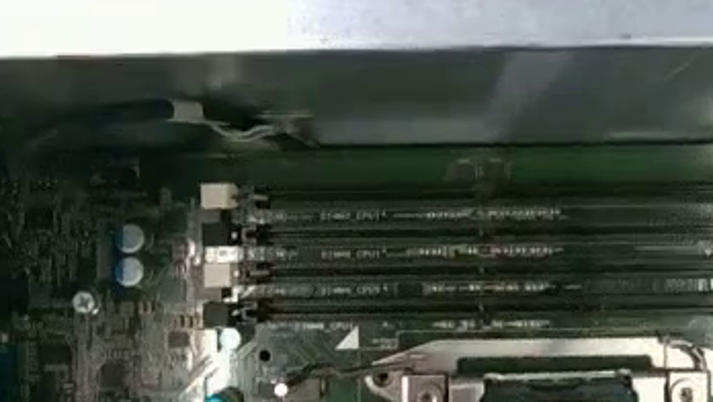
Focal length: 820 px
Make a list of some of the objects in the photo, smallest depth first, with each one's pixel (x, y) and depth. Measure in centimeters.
1. silver cylindrical capacitor: [130, 273], 21.7 cm
2. silver cylindrical capacitor: [130, 238], 21.7 cm

